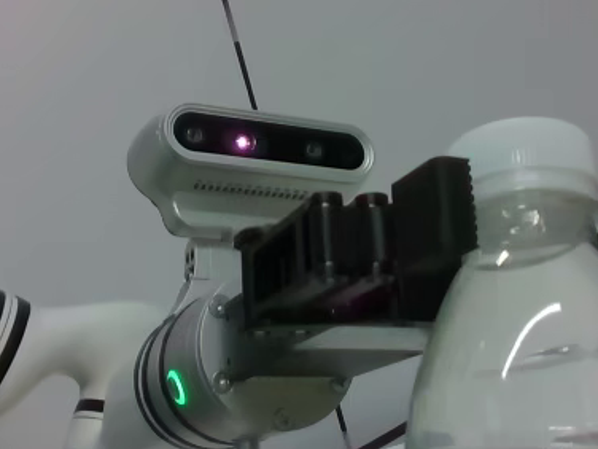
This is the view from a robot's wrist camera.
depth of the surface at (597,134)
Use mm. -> The camera is 778 mm from the surface at (597,134).
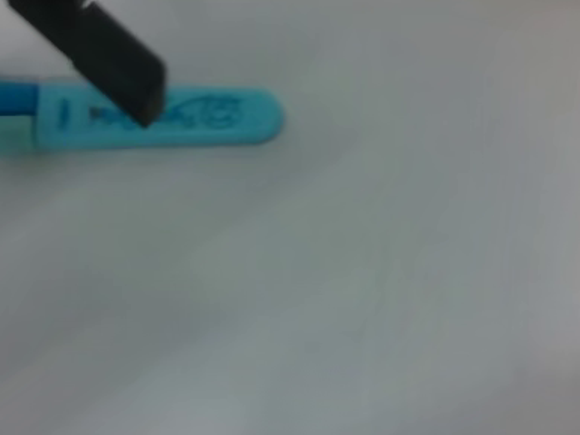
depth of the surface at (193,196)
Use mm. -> The camera is 244 mm from the surface at (193,196).
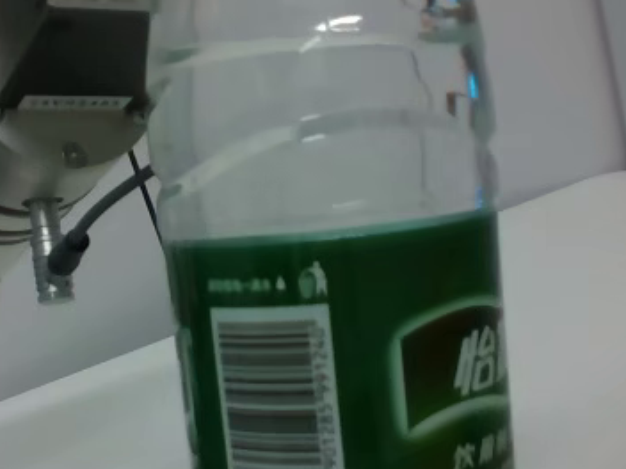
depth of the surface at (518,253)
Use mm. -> The camera is 730 mm from the surface at (518,253).
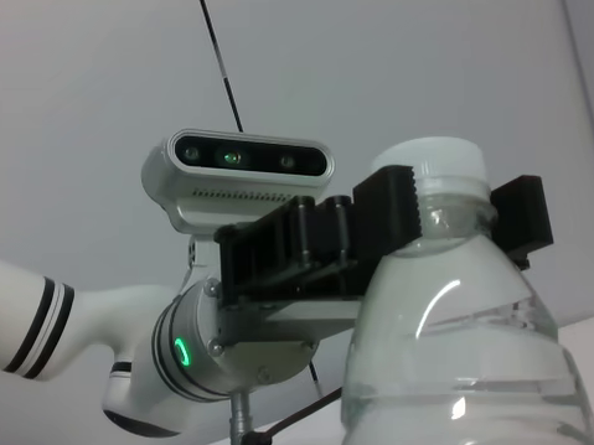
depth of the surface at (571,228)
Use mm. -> The camera is 799 mm from the surface at (571,228).
